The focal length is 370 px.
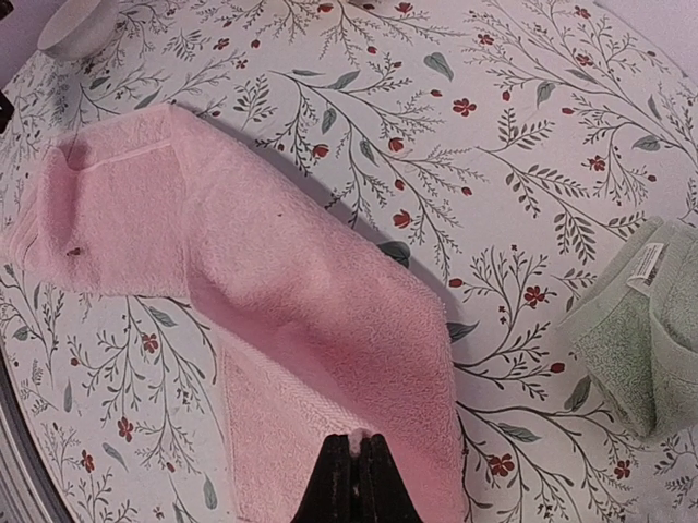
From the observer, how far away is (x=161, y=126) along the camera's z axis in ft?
0.923

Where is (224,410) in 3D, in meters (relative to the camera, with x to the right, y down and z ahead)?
(-0.083, 0.099, 0.221)

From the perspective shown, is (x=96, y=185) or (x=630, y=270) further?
(x=96, y=185)

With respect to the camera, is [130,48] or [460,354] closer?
[460,354]

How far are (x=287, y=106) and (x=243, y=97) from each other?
0.043m

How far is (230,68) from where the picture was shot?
292 millimetres

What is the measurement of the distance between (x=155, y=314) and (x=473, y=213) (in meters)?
0.233

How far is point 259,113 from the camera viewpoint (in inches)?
10.74

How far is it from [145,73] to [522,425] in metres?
0.450

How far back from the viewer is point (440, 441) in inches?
7.15

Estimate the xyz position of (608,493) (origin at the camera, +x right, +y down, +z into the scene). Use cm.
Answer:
(16.8, 15.3, 16.9)

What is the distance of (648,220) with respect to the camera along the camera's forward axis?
7.98 inches

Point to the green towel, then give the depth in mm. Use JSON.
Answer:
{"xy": [644, 339], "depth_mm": 160}

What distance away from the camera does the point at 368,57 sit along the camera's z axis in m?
0.272

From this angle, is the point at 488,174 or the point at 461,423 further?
the point at 488,174

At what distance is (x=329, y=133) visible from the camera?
0.258 metres

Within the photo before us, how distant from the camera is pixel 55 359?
0.823 feet

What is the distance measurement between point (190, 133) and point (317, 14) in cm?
16.3
